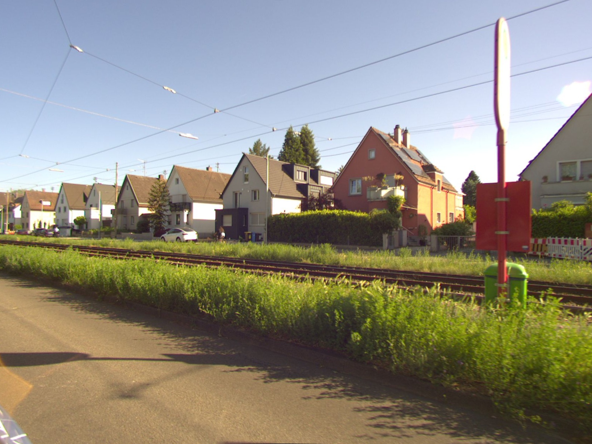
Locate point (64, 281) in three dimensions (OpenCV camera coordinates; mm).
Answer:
(-5827, 1450, 9092)

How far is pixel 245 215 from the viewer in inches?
1677

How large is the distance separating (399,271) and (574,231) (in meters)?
12.1

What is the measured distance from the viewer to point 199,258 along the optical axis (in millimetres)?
18845

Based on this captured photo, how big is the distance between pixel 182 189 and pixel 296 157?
65.3 ft

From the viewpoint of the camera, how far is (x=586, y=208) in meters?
19.0

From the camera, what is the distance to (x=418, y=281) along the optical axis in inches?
398

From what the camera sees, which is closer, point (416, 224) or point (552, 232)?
point (552, 232)

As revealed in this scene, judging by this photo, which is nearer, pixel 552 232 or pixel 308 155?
pixel 552 232

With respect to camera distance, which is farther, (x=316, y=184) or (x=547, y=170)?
(x=316, y=184)

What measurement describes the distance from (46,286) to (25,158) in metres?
15.4

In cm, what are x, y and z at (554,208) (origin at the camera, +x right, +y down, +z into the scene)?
(1403, -73, 2064)

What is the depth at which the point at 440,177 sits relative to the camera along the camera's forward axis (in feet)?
114

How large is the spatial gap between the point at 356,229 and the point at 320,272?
46.5ft

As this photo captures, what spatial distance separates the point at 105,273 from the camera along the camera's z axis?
24.6ft

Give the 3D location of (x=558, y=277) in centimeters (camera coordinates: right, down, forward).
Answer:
(705, 146, 1025)

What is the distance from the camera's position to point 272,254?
17047 millimetres

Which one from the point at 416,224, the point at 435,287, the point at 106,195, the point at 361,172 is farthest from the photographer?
the point at 106,195

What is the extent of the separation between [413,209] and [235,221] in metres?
20.3

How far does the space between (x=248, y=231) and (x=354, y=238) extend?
723 inches

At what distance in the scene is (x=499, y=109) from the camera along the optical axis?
3905mm

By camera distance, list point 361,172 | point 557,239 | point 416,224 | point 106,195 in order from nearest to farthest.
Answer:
point 557,239
point 416,224
point 361,172
point 106,195

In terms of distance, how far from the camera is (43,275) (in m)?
10.1
